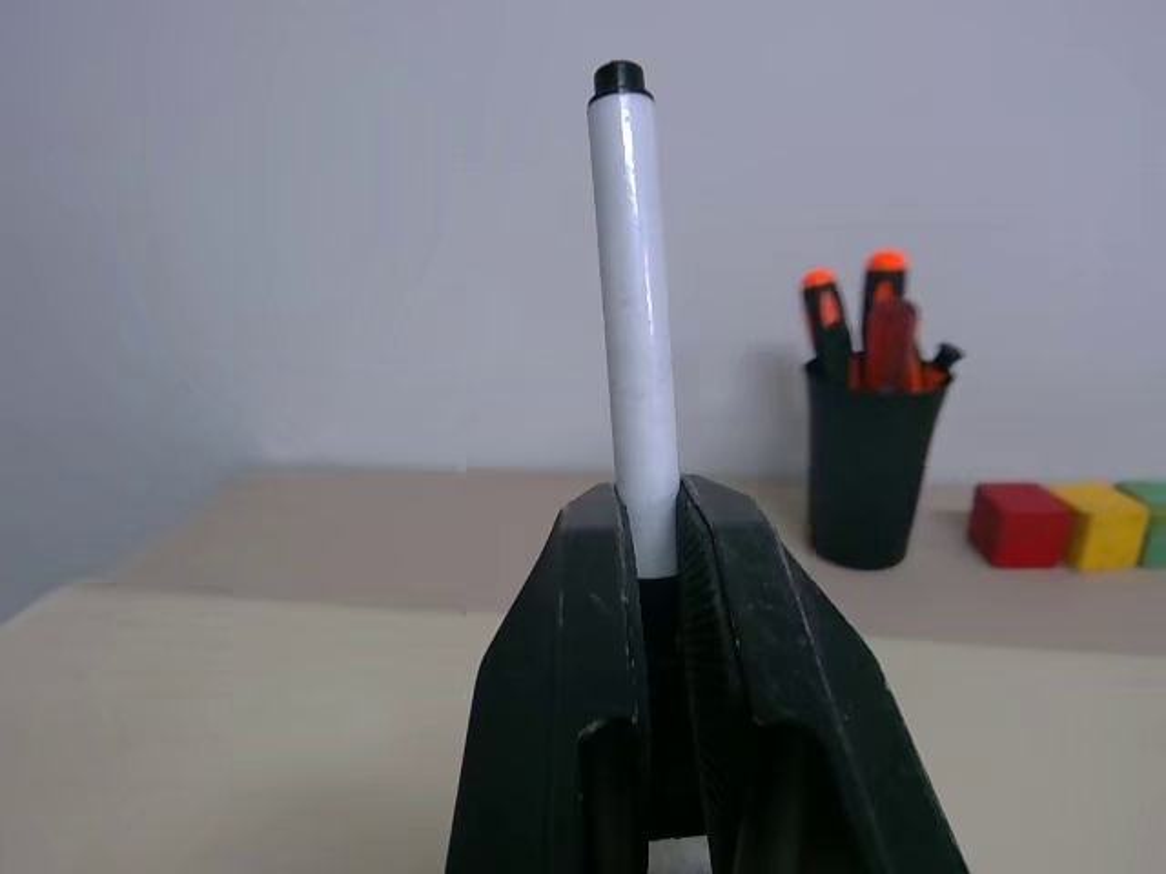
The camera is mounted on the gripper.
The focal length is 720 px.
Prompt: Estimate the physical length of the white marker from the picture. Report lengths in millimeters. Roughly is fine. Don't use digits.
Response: Sixty-four millimetres

